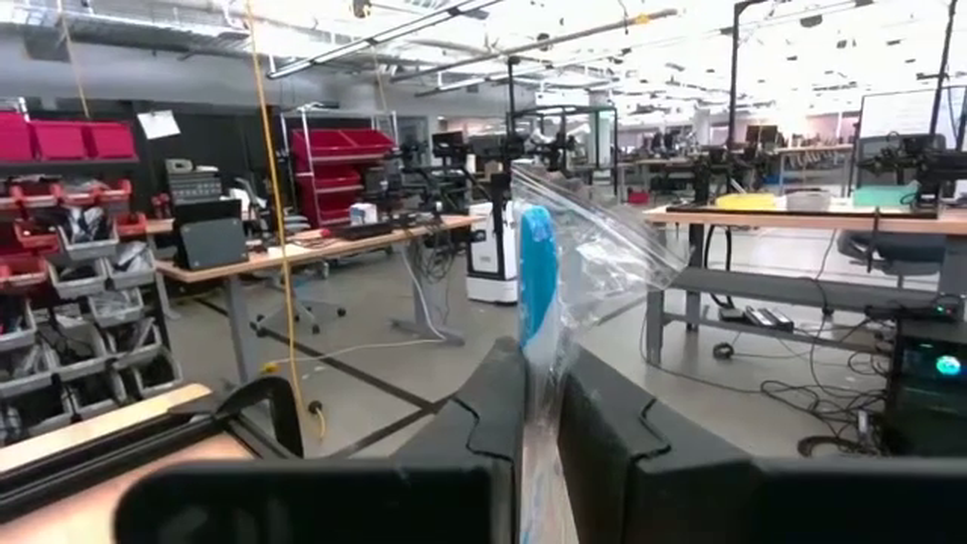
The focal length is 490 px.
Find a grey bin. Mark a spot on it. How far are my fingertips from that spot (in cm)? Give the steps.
Where the fingertips would meet: at (533, 357), depth ≈ 10.9 cm
Grey bin: at (35, 357), depth ≈ 167.4 cm
Forward = object depth − fingertip depth = 167.4 − 10.9 = 156.5 cm
Right of the fingertips ≈ -157.1 cm
Down from the fingertips ≈ 26.8 cm
Straight-line distance = √(forward² + right² + down²) = √(156.5² + (-157.1)² + 26.8²) = 223.4 cm
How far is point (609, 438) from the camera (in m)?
0.07
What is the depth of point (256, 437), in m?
0.55
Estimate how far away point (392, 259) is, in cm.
557.5
